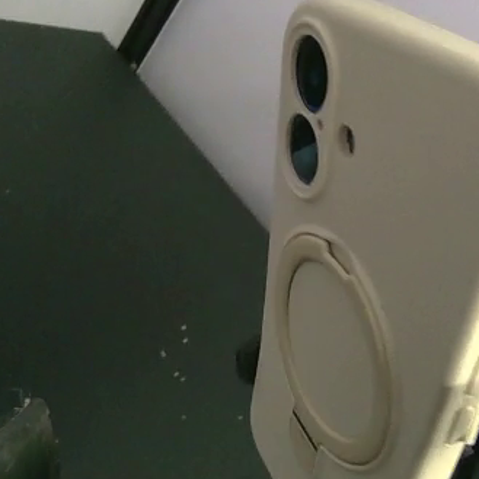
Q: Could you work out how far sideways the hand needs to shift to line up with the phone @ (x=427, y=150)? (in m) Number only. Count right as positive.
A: 0.023
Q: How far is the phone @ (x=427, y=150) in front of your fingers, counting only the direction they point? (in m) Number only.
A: 0.021
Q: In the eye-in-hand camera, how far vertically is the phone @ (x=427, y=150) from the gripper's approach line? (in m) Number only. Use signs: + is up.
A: 0.044
